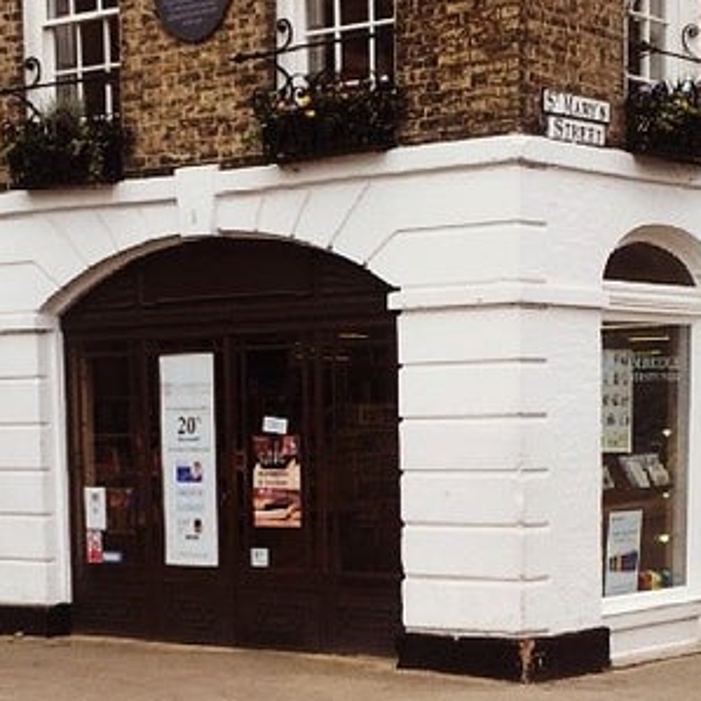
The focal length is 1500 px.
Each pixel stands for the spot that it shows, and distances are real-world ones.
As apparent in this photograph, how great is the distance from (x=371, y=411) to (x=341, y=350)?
1.64 ft

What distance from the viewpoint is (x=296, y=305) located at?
10997 mm

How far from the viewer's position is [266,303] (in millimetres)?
11165

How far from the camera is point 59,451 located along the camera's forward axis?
1218 centimetres

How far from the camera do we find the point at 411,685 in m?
9.66

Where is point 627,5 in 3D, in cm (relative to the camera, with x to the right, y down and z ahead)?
(196, -244, 1079)

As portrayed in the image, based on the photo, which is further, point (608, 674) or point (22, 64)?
point (22, 64)

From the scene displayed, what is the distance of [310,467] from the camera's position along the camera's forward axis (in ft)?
36.0

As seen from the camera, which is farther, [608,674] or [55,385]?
[55,385]

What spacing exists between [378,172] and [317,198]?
555 millimetres

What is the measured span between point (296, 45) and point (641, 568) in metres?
4.59

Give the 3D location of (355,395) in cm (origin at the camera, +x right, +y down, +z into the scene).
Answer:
(3, 32, 1077)

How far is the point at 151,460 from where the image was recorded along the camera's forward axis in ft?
38.7

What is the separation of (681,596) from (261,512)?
324 cm

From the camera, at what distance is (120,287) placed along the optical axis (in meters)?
11.9

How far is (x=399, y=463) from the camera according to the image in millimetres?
10461

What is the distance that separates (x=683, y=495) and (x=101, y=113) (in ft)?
17.8

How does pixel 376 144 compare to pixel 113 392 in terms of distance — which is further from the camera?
pixel 113 392

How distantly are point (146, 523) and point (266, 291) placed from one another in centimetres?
217

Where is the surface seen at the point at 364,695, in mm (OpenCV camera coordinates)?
(89, 2182, 9382)

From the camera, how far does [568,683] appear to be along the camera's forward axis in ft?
32.1
